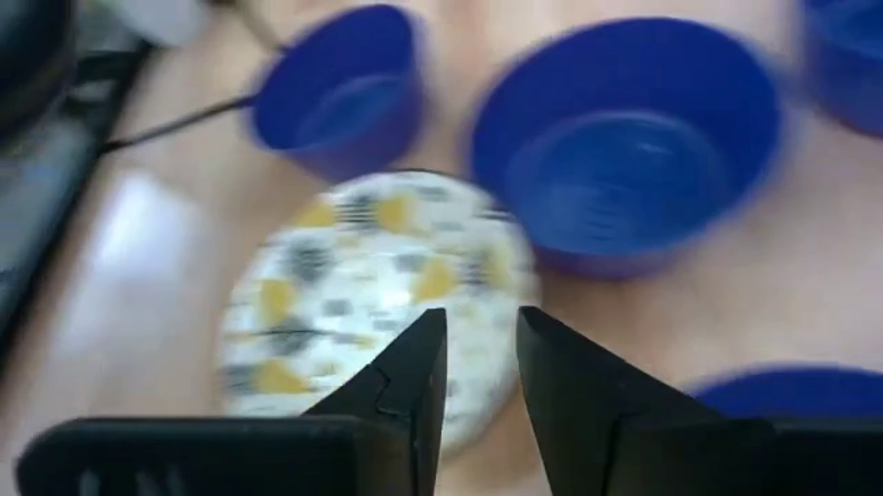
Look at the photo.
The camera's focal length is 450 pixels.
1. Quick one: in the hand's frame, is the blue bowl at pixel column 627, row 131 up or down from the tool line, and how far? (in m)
The up/down offset of the blue bowl at pixel column 627, row 131 from the tool axis, in the gripper frame, is 0.036 metres up.
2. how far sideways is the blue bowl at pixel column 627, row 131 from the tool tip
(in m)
Taken left-right from the claw, the blue bowl at pixel column 627, row 131 is located 0.083 metres to the right.
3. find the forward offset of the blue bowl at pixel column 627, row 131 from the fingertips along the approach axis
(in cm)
Along the tool axis, the blue bowl at pixel column 627, row 131 sits beyond the tool tip by 13.9 centimetres.
